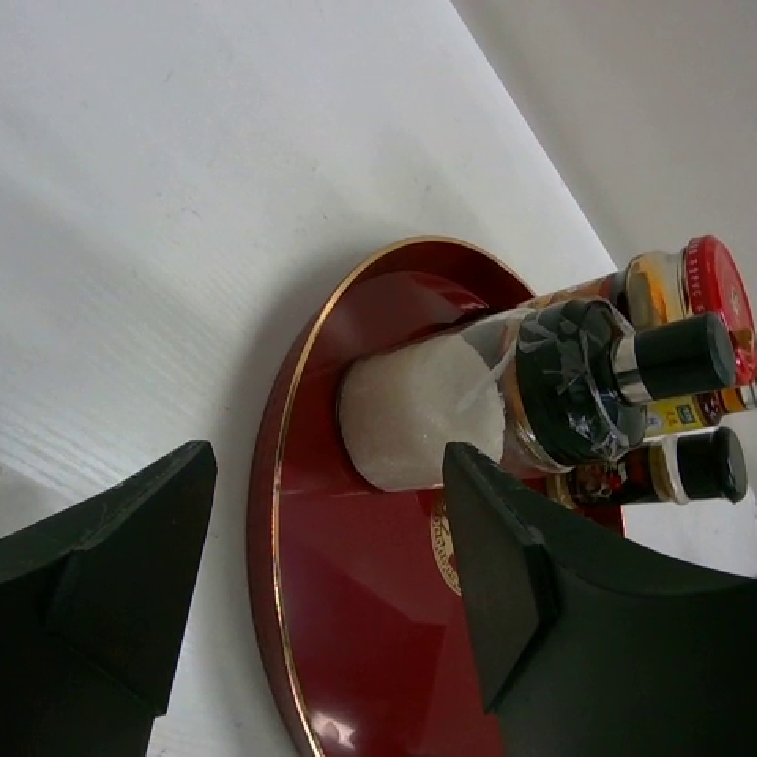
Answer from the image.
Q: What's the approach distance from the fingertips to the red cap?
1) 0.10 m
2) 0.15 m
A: 1
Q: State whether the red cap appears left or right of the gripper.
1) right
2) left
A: 1
